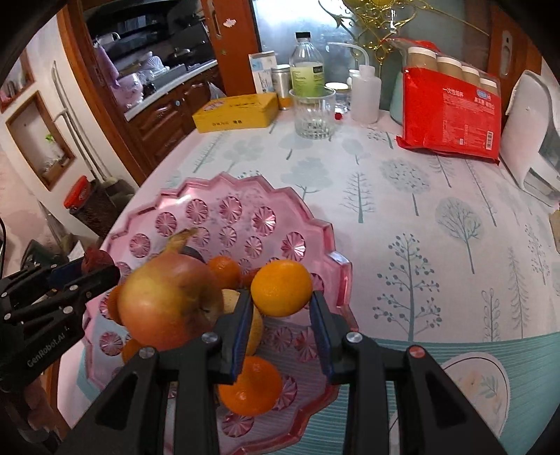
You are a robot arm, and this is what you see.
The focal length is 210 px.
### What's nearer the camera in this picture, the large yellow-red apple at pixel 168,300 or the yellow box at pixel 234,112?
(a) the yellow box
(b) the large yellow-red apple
(b)

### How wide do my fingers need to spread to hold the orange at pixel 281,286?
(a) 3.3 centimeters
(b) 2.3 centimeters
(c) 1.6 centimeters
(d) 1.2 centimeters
(a)

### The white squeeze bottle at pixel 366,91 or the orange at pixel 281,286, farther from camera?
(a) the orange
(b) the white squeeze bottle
(b)

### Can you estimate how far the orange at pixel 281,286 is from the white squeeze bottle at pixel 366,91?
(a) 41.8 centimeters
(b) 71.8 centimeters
(a)

